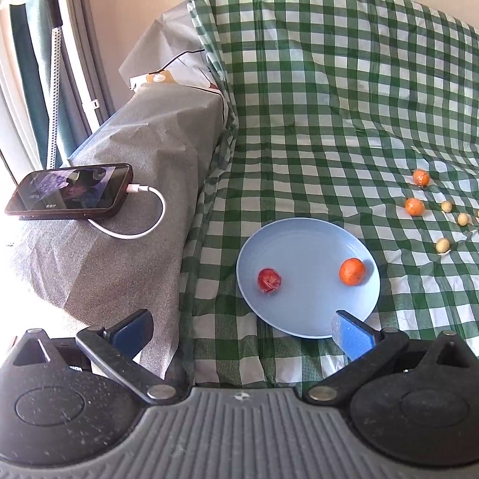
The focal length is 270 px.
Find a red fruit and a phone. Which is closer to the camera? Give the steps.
Red fruit: pixel (269, 280), depth ≈ 34.5 cm
Phone: pixel (93, 192), depth ≈ 24.9 cm
Compare the depths: 24.9 < 34.5
Closer: phone
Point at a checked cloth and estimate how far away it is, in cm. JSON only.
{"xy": [353, 95], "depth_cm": 58.2}
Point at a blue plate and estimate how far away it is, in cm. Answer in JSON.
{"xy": [306, 250], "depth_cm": 40.2}
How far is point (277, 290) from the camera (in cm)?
36.0
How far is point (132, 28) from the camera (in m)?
0.662
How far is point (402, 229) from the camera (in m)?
0.443
